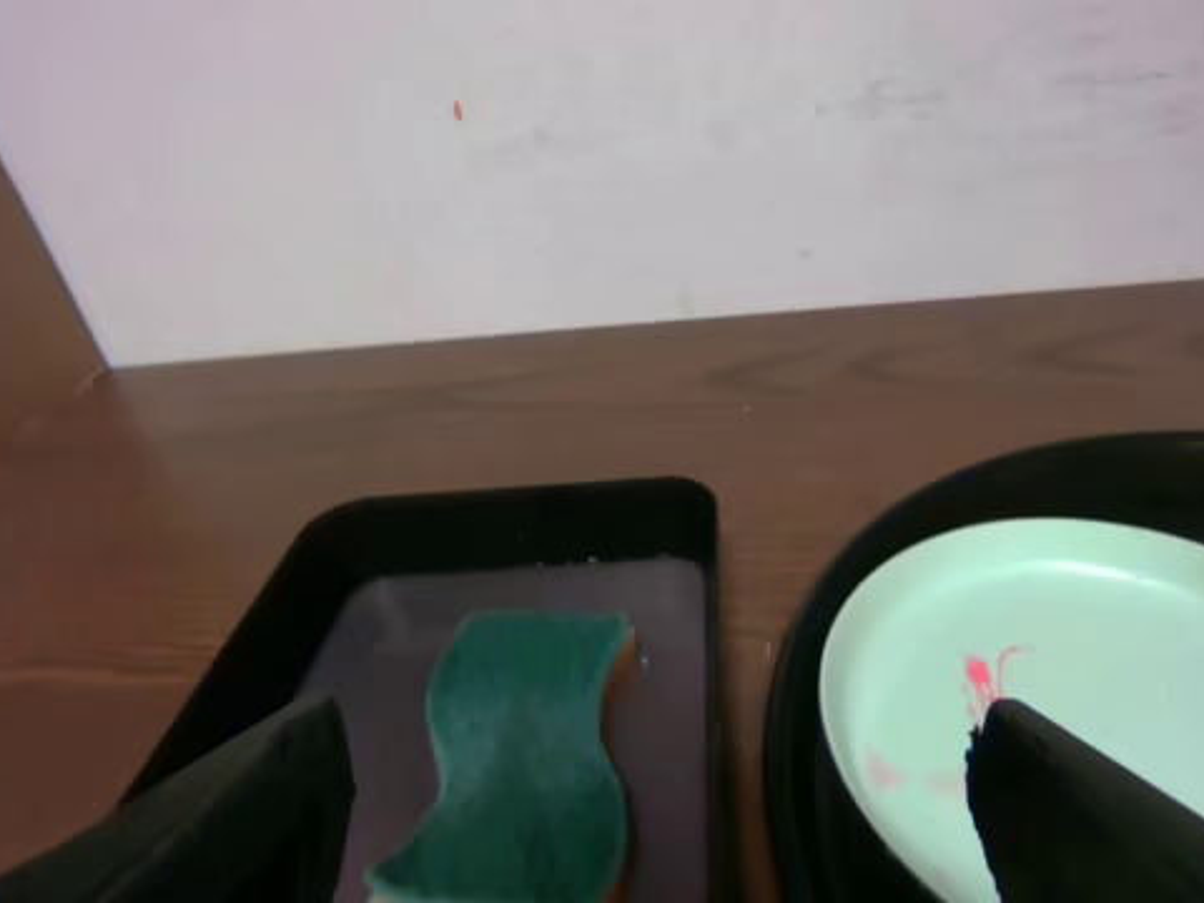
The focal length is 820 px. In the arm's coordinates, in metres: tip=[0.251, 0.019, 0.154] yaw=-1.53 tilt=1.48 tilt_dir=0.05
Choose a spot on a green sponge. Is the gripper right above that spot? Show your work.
Green sponge: pixel (517, 841)
Spot straight below the gripper: below the image
Gap right in the image ~ -0.055 m
Gap up in the image ~ 0.077 m
Image right, in the arm's axes = (cos(yaw), sin(yaw)) = (cos(-1.53), sin(-1.53)) = (0.041, -0.999)
Image up, in the arm's axes = (-sin(yaw), cos(yaw)) = (0.999, 0.041)
Move = gap right * image right + gap up * image up = -0.055 * (0.041, -0.999) + 0.077 * (0.999, 0.041) = (0.075, 0.058) m
Target = tip + move = (0.251, 0.019) + (0.075, 0.058) = (0.326, 0.077) m
Distance to move = sqrt(0.075**2 + 0.058**2) = 0.095 m
Lined up (within 0.02 m)? 0.095 >= 0.02, so no
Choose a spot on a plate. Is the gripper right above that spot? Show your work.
Plate: pixel (1109, 623)
Spot straight below the gripper: below the image
Gap right in the image ~ 0.156 m
Gap up in the image ~ 0.165 m
Image right, in the arm's axes = (cos(yaw), sin(yaw)) = (cos(-1.53), sin(-1.53)) = (0.041, -0.999)
Image up, in the arm's axes = (-sin(yaw), cos(yaw)) = (0.999, 0.041)
Move = gap right * image right + gap up * image up = 0.156 * (0.041, -0.999) + 0.165 * (0.999, 0.041) = (0.171, -0.149) m
Target = tip + move = (0.251, 0.019) + (0.171, -0.149) = (0.422, -0.130) m
Distance to move = sqrt(0.171**2 + (-0.149)**2) = 0.227 m
Lined up (within 0.02 m)? 0.227 >= 0.02, so no
